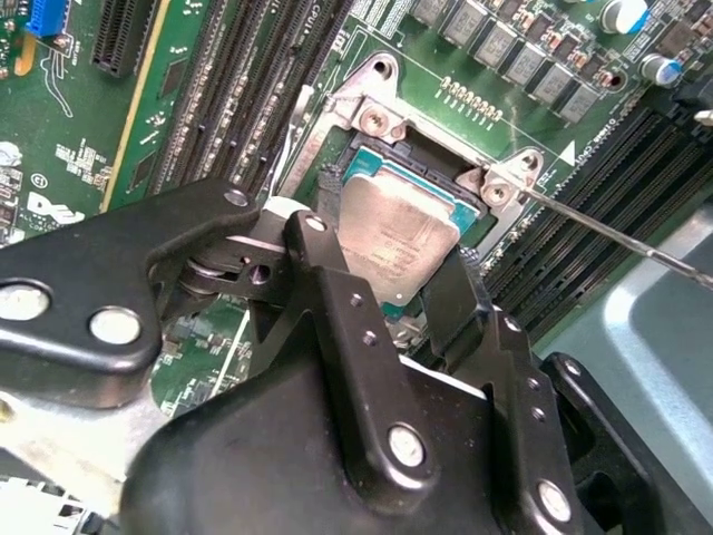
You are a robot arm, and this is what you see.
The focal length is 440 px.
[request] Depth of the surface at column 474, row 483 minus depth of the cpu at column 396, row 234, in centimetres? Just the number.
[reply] -7.5
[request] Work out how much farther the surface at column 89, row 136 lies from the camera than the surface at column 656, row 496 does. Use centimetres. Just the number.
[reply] 5.5
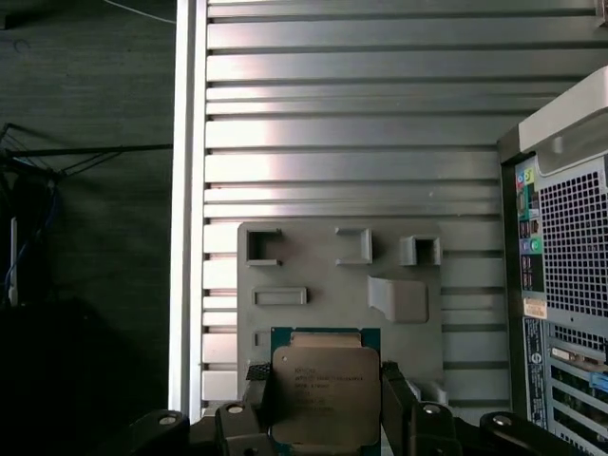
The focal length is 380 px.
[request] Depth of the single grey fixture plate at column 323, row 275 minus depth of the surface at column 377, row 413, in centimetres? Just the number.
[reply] 26.1
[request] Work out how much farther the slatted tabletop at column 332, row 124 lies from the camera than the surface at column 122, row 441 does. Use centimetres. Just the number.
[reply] 33.5
